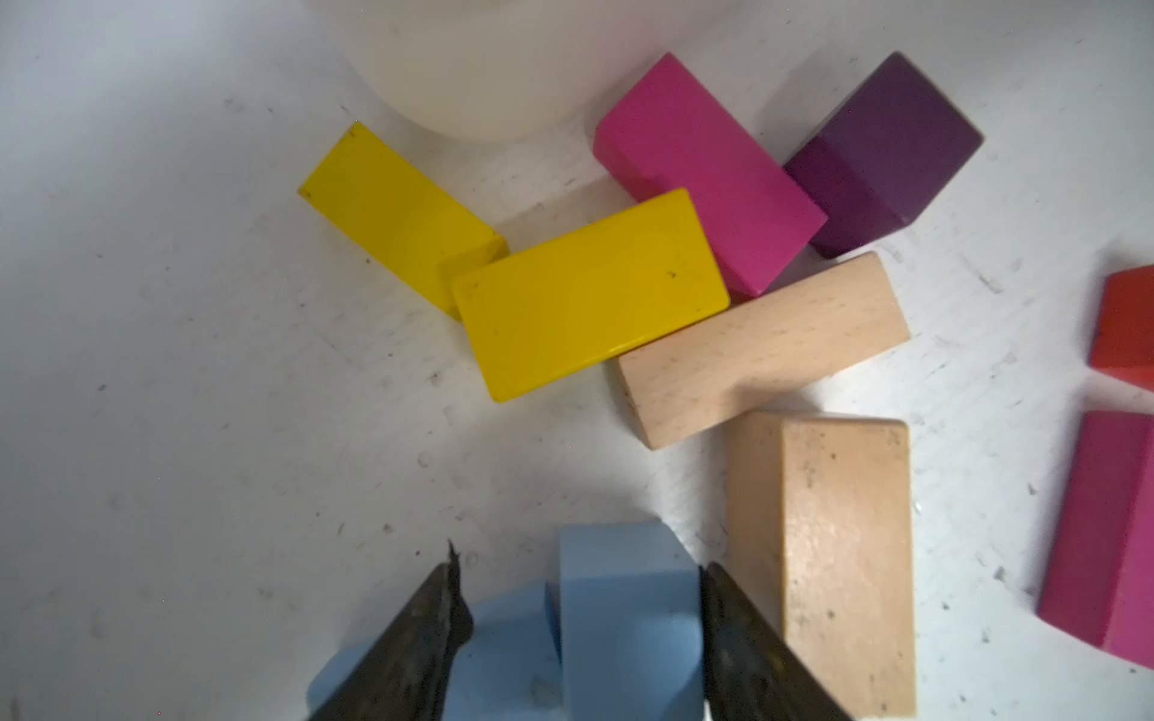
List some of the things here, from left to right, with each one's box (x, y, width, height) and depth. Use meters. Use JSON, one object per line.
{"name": "yellow block", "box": [299, 123, 209, 197], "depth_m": 0.105}
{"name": "yellow block", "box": [453, 190, 276, 212], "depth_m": 0.090}
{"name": "magenta block", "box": [593, 55, 233, 242], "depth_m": 0.107}
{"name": "natural wood block", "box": [618, 253, 293, 196], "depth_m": 0.103}
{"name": "natural wood block", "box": [727, 412, 190, 305], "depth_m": 0.088}
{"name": "purple block", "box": [785, 53, 198, 205], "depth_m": 0.094}

